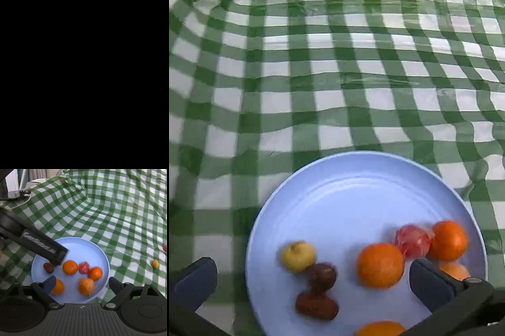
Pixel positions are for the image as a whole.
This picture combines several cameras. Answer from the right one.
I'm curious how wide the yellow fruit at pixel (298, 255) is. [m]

0.027

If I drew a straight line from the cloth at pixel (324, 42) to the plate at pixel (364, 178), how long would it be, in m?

0.225

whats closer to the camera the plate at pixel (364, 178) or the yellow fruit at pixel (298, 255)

yellow fruit

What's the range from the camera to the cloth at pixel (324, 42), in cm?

37.9

